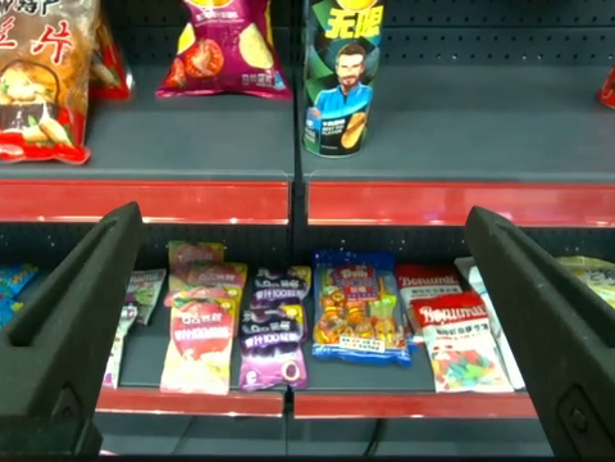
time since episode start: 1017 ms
Prompt: Work out how far the shelf at <186, 141> is from the camera's viewpoint. No need to be exact.
Response: approximately 0.44 m

Prompt: From the camera, how far is the surface at <426, 252>? No need to be exact.
Response: approximately 0.90 m

Prompt: Along the viewing direction, how far away is the surface at <569, 198>? No need to be exact.
Response: approximately 0.41 m

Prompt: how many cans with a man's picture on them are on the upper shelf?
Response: There is one.

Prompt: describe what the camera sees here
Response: A gripper's two dark fingers in front of store-style shelves with red front edges, stocked with colorful snack and candy packages.

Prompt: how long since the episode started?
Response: 1017 ms

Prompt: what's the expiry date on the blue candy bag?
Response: Can't tell from this photo.

